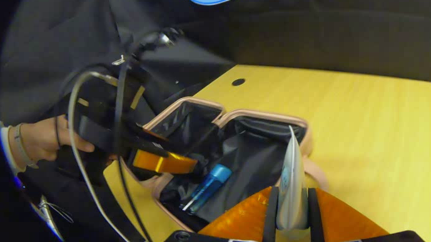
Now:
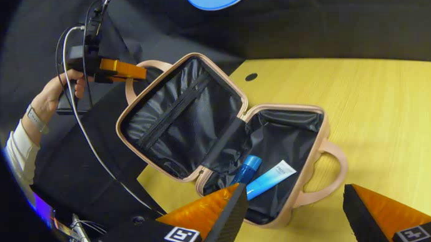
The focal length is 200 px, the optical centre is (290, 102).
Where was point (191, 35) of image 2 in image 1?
[184, 31]
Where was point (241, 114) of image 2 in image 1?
[217, 119]
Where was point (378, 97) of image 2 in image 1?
[373, 114]
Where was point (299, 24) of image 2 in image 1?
[295, 28]
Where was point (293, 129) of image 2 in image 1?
[271, 142]
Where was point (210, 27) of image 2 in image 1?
[203, 24]
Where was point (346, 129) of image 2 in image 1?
[333, 146]
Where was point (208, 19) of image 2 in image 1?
[202, 15]
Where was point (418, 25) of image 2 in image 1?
[424, 38]
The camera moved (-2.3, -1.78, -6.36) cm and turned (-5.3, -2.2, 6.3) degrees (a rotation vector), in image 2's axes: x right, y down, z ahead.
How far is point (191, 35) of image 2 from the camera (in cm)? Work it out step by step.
In image 1: (184, 31)
Lens distortion: too large to triangulate
Estimated depth ≈ 76.2 cm
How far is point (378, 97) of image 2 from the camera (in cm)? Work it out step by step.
In image 1: (373, 114)
Lens distortion: too large to triangulate
Estimated depth ≈ 53.2 cm
